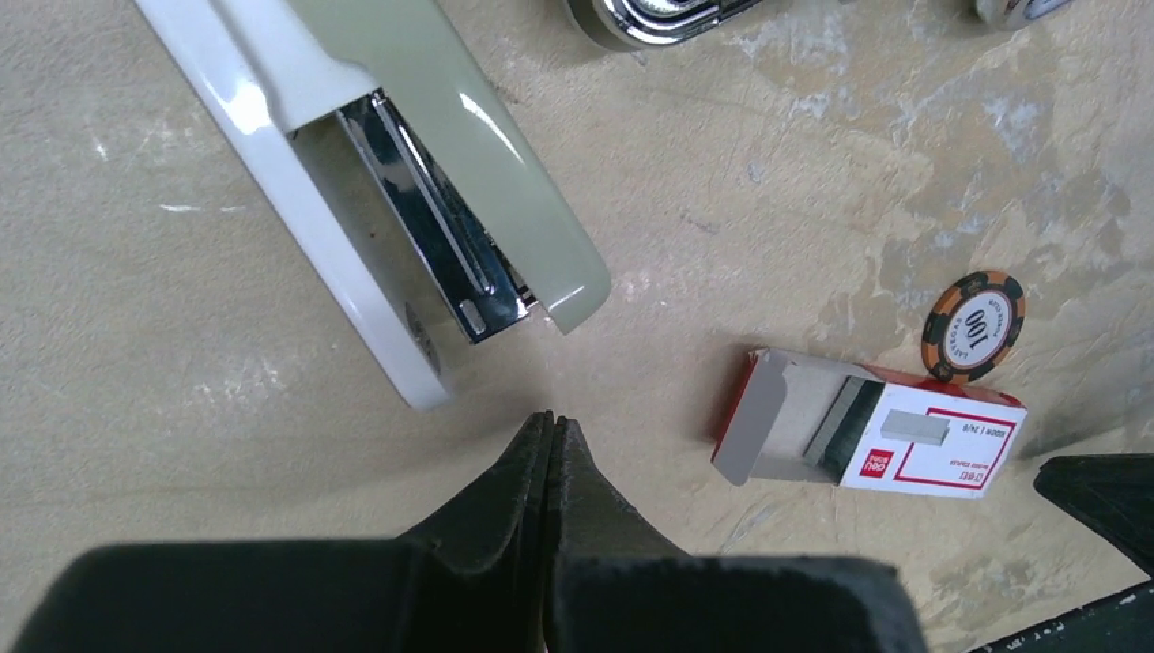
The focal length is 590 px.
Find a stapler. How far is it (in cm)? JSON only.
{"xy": [358, 67], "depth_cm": 9.7}
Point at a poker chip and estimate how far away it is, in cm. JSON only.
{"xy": [975, 320], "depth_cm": 19.1}
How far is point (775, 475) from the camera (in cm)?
18.1
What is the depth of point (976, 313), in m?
0.190
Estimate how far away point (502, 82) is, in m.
0.129
